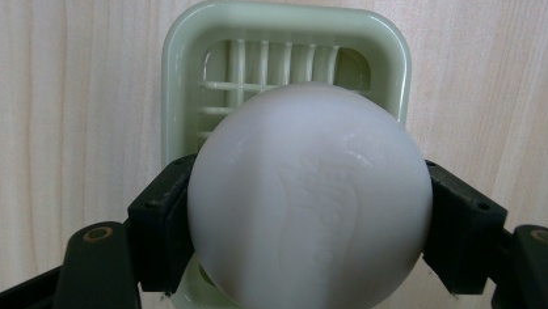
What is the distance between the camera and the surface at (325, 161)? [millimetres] 65 mm from the camera.
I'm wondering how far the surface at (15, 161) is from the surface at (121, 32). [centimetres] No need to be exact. It's about 8 cm.
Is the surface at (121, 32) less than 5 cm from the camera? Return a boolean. false
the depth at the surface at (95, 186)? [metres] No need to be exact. Maybe 0.13 m.
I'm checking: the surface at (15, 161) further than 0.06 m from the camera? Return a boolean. true
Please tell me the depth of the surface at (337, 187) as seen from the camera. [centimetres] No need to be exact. The depth is 7 cm.
